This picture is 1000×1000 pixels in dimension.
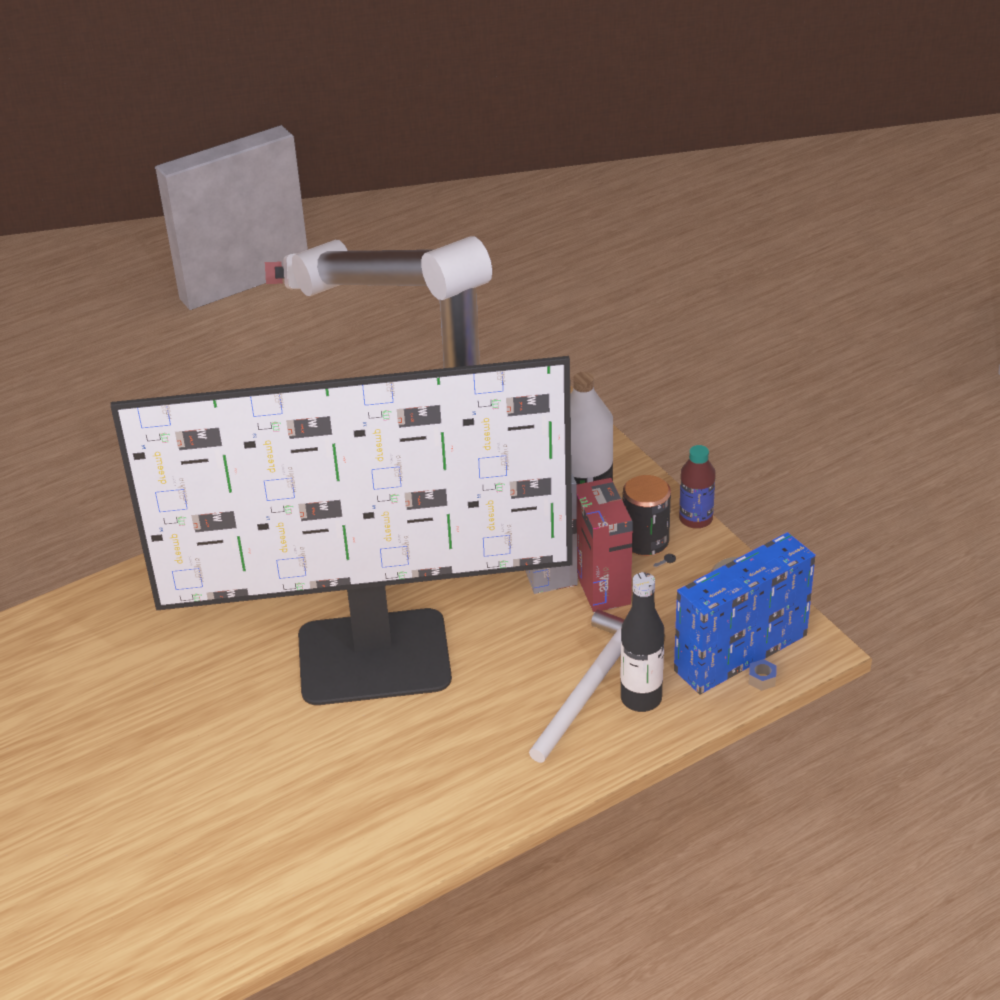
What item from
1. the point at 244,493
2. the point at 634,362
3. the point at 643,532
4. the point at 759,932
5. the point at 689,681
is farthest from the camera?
the point at 634,362

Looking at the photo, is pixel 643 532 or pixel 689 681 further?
pixel 643 532

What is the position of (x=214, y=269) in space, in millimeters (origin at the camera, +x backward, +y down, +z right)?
(-4646, -591, -732)

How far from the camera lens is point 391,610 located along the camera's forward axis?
2.760 metres

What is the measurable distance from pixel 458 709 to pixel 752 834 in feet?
3.131

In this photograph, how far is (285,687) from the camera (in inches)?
104.19

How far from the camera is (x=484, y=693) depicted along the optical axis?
2623 mm

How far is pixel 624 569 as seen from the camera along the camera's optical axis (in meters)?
2.698

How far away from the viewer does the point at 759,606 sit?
8.428 feet

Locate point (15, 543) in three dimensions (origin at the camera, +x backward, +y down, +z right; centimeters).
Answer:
(-401.8, 9.7, -107.5)

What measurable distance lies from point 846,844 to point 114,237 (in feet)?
8.918

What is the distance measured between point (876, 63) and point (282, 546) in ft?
10.535

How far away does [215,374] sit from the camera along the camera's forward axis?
14.653 ft

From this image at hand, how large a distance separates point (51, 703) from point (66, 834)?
251mm

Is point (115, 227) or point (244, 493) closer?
point (244, 493)

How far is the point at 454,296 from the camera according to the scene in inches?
98.58

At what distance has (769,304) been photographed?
4607 mm

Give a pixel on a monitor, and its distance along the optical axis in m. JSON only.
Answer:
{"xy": [354, 503], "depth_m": 2.480}
